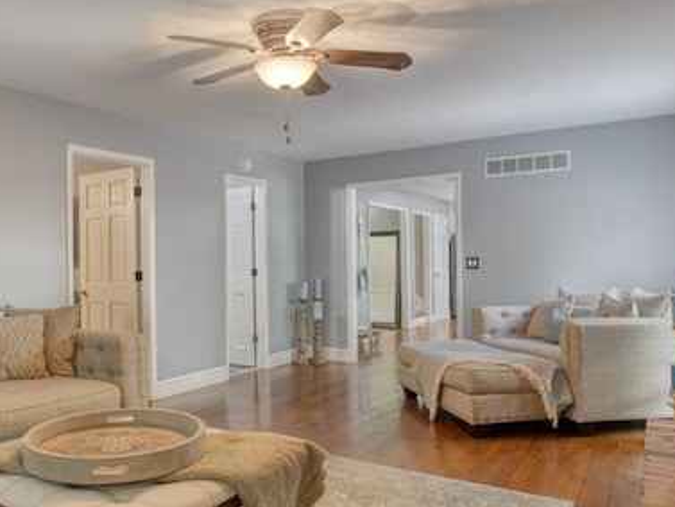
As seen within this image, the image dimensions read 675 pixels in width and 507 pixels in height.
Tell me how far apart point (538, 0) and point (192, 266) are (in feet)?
11.7

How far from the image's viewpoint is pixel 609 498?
116 inches

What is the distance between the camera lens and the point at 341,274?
22.3ft

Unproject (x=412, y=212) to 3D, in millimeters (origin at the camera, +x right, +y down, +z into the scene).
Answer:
(1233, -691, 9989)

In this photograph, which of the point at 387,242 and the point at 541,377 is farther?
the point at 387,242

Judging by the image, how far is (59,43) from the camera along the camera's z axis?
3073 millimetres

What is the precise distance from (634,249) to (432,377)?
241 cm

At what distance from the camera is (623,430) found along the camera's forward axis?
13.6ft

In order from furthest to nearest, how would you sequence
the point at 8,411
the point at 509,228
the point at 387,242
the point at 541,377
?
1. the point at 387,242
2. the point at 509,228
3. the point at 541,377
4. the point at 8,411

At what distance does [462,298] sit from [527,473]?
296cm

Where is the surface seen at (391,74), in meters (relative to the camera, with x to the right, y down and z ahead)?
(0.34, -1.17, 3.85)

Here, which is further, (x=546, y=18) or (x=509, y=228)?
(x=509, y=228)

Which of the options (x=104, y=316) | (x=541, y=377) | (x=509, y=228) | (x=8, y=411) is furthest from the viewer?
(x=509, y=228)

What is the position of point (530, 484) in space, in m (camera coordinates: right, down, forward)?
(0.98, 1.19, 3.10)

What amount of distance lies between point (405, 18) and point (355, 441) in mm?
2513

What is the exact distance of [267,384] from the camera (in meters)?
5.48

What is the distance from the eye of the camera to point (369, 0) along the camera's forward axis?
2800 millimetres

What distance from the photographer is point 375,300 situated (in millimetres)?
10201

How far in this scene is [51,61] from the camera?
3.33m

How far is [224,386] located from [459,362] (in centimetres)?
232

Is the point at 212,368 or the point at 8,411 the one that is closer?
the point at 8,411

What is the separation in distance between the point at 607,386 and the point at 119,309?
12.4 ft

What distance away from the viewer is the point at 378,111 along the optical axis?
15.7 feet
